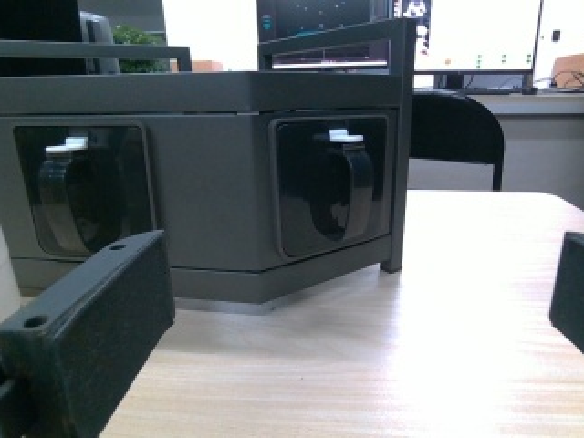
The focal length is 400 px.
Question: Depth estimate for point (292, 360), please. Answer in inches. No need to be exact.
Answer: Along the camera's viewing axis, point (292, 360) is 8 inches out.

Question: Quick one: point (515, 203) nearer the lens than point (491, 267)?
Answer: Nope.

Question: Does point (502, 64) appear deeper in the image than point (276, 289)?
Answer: Yep.

